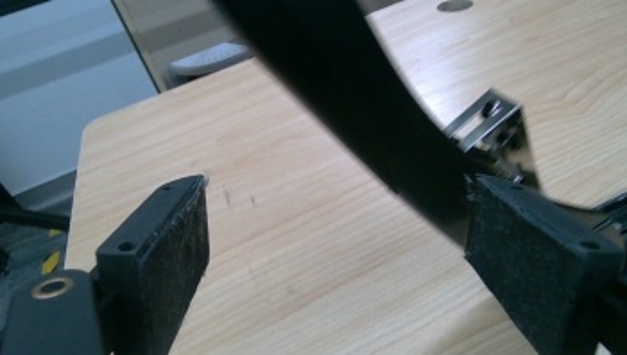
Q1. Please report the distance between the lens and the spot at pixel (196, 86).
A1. around 540 mm

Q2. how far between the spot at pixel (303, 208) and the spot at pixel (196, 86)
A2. around 312 mm

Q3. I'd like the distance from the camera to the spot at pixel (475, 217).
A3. around 97 mm

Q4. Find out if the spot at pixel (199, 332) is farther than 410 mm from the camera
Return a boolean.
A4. false

